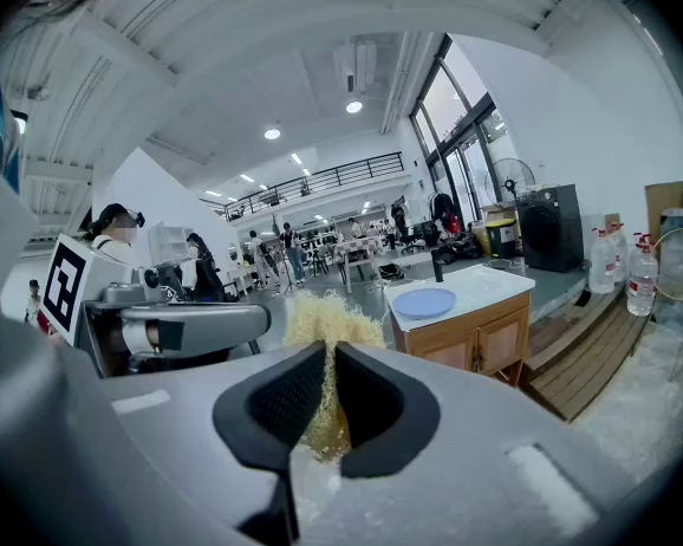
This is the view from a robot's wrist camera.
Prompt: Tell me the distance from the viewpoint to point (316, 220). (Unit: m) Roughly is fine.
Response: The depth is 6.7 meters.

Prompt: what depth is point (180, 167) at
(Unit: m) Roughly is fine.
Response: Its depth is about 4.6 meters.

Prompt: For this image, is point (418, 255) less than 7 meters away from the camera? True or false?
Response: True

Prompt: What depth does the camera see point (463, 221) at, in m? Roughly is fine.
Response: It's roughly 4.1 meters from the lens.

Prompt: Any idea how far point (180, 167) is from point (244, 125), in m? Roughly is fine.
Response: About 3.1 meters.

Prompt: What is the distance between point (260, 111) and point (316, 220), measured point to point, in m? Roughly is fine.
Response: The distance is about 4.3 meters.

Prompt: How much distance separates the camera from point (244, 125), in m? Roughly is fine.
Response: The camera is 4.2 meters from point (244, 125).

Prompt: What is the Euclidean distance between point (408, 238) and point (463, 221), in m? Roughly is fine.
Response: They're about 1.6 meters apart.

